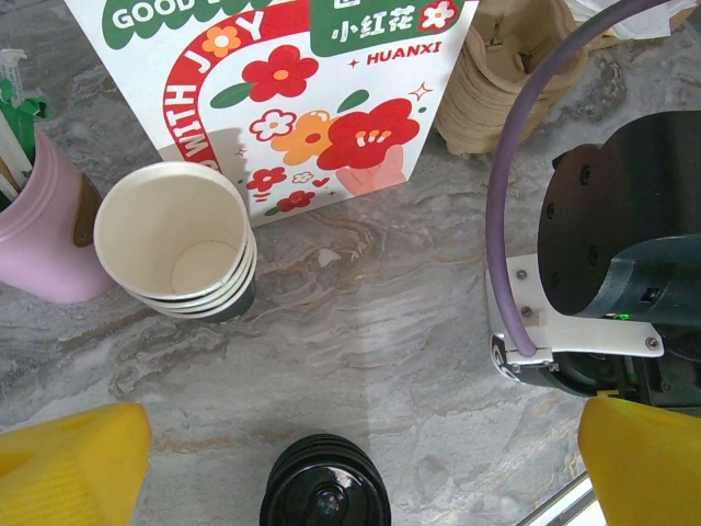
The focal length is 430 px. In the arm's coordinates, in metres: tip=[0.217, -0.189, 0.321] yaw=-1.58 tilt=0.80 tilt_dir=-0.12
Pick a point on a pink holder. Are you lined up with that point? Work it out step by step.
Pink holder: pixel (38, 230)
Spot straight below the gripper: (325, 422)
Error right in the picture ≈ -0.194 m
Error up in the picture ≈ 0.118 m
Picture right, in the arm's axes = (cos(yaw), sin(yaw)) = (cos(-1.58), sin(-1.58)) = (-0.009, -1.000)
Picture up, in the arm's axes = (-sin(yaw), cos(yaw)) = (1.000, -0.009)
Move = error right * picture right + error up * picture up = -0.194 * (-0.009, -1.000) + 0.118 * (1.000, -0.009) = (0.120, 0.193) m
New position = tip + move = (0.217, -0.189) + (0.120, 0.193) = (0.337, 0.004) m
Length of the move = sqrt(0.120^2 + 0.193^2) = 0.227 m
Lined up (within 0.02 m)? 0.227 >= 0.02, so no
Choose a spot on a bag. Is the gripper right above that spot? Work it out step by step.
Bag: pixel (275, 99)
Spot straight below the gripper: (325, 422)
Error right in the picture ≈ -0.041 m
Error up in the picture ≈ 0.195 m
Picture right, in the arm's axes = (cos(yaw), sin(yaw)) = (cos(-1.58), sin(-1.58)) = (-0.009, -1.000)
Picture up, in the arm's axes = (-sin(yaw), cos(yaw)) = (1.000, -0.009)
Move = error right * picture right + error up * picture up = -0.041 * (-0.009, -1.000) + 0.195 * (1.000, -0.009) = (0.195, 0.039) m
New position = tip + move = (0.217, -0.189) + (0.195, 0.039) = (0.412, -0.150) m
Length of the move = sqrt(0.195^2 + 0.039^2) = 0.199 m
Lined up (within 0.02 m)? 0.199 >= 0.02, so no
